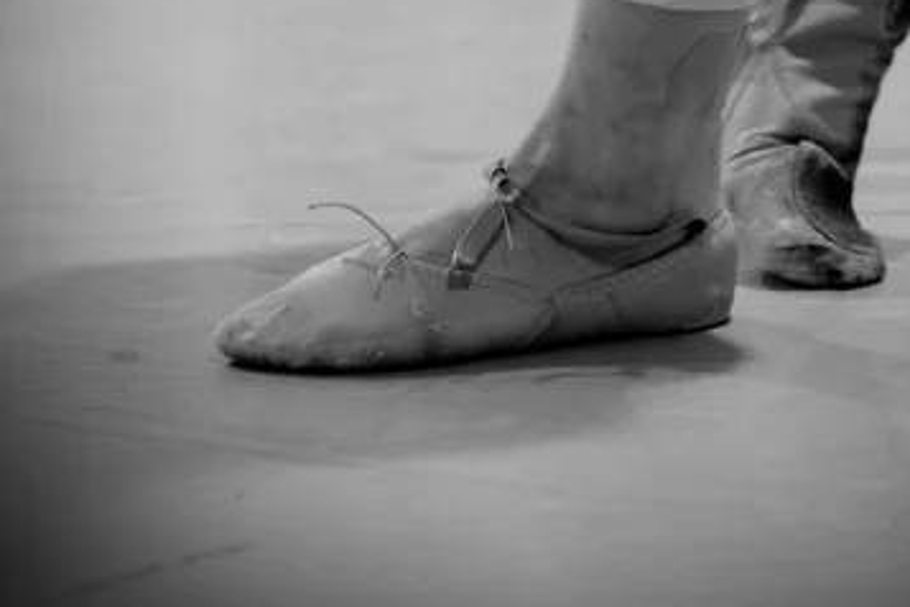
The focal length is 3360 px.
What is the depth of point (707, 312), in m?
1.526
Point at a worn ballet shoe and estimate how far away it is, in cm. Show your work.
Position in the image: (485, 289)
Opposite edges: (220, 325), (735, 258)
Span in pixels = √((735 − 220)² + (325 − 258)²) = 519 px
Actual span ≈ 23.0 cm
Distance = focal length × actual span / span in pixels = 3360 × 23.0 / 519 = 148.9 cm
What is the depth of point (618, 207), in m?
1.523
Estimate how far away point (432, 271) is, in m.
1.482
